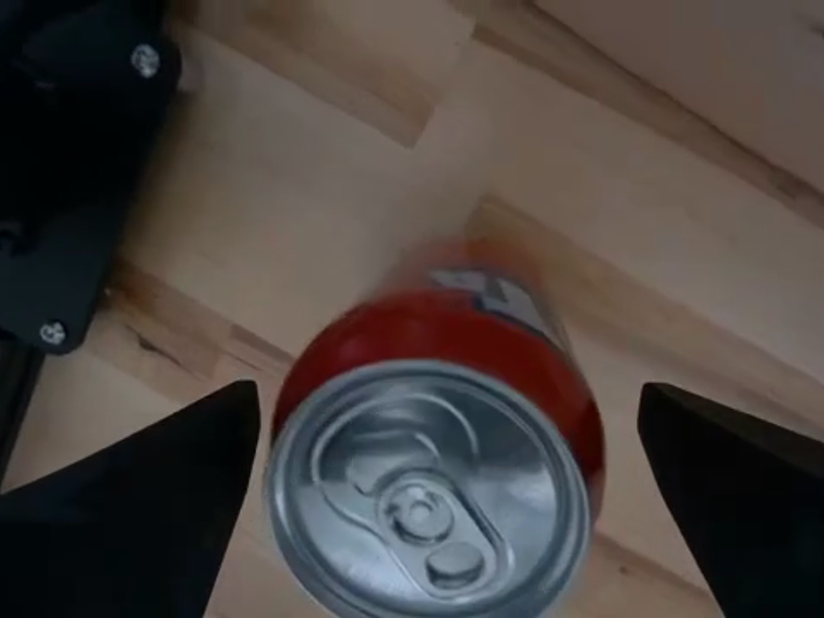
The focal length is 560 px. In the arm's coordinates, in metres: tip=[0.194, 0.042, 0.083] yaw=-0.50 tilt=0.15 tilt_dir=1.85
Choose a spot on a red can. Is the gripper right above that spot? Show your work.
Red can: pixel (443, 354)
Spot straight below the gripper: (461, 411)
Gap right in the image ≈ -0.003 m
Gap up in the image ≈ 0.016 m
Image right, in the arm's axes = (cos(yaw), sin(yaw)) = (cos(-0.50), sin(-0.50)) = (0.878, -0.479)
Image up, in the arm's axes = (-sin(yaw), cos(yaw)) = (0.479, 0.878)
Move = gap right × image right + gap up × image up = -0.003 × (0.878, -0.479) + 0.016 × (0.479, 0.878) = (0.005, 0.015) m
New position = tip + move = (0.194, 0.042) + (0.005, 0.015) = (0.199, 0.057) m
Length of the move = √(0.005² + 0.015²) = 0.016 m
Lined up (within 0.02 m)? 0.016 < 0.02, so yes
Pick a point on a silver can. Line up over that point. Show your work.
Silver can: pixel (428, 500)
Spot straight below the gripper: (461, 411)
Gap right in the image ≈ -0.005 m
Gap up in the image ≈ -0.010 m
Image right, in the arm's axes = (cos(yaw), sin(yaw)) = (cos(-0.50), sin(-0.50)) = (0.878, -0.479)
Image up, in the arm's axes = (-sin(yaw), cos(yaw)) = (0.479, 0.878)
Move = gap right × image right + gap up × image up = -0.005 × (0.878, -0.479) + (-0.010) × (0.479, 0.878) = (-0.009, -0.006) m
New position = tip + move = (0.194, 0.042) + (-0.009, -0.006) = (0.185, 0.036) m
Length of the move = √((-0.009)² + (-0.006)²) = 0.011 m
Lined up before the move (within 0.02 m)? 0.011 < 0.02, so yes
